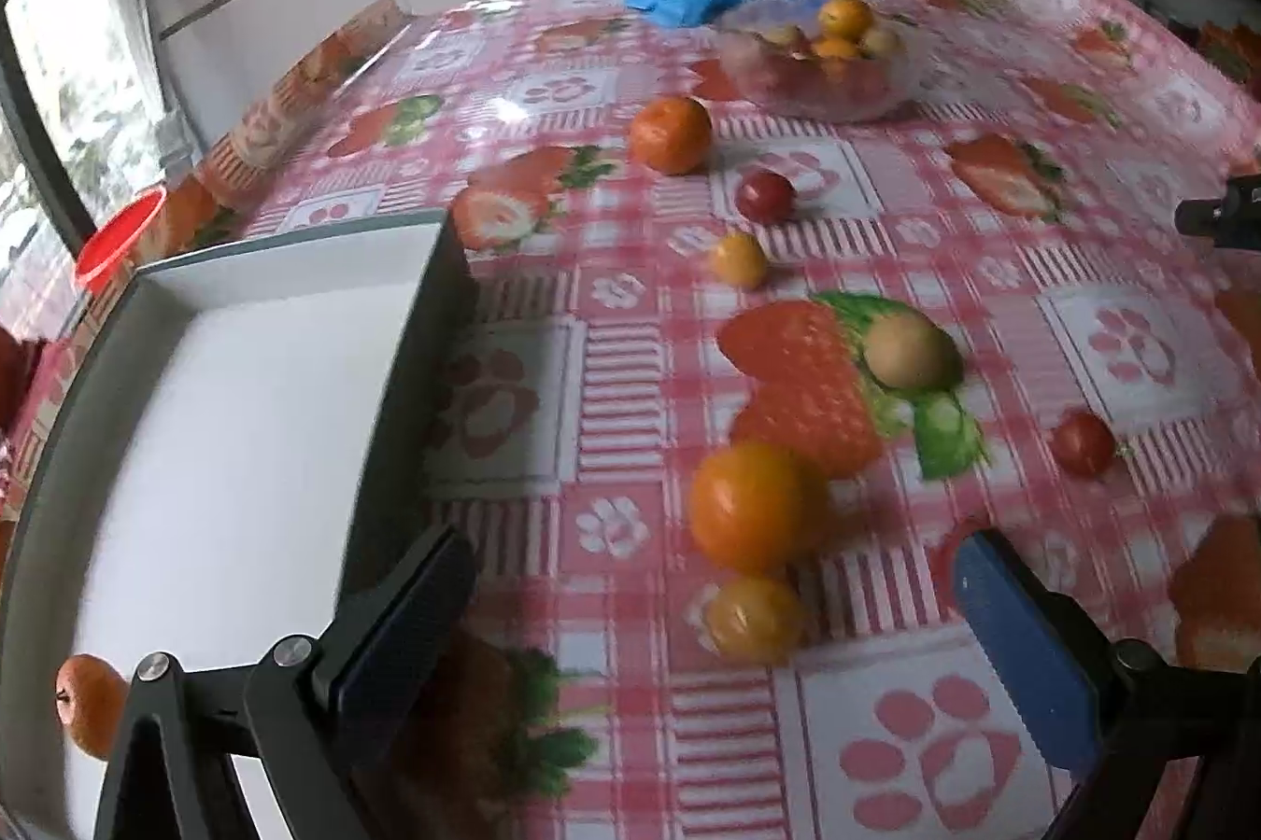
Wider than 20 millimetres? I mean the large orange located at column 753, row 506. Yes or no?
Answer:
yes
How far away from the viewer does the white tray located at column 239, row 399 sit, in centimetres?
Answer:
approximately 18.3 centimetres
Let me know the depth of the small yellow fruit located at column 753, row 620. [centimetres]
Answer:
approximately 12.6 centimetres
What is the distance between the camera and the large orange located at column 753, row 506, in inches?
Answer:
approximately 5.1 inches
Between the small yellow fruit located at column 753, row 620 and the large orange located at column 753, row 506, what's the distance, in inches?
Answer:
approximately 1.1 inches
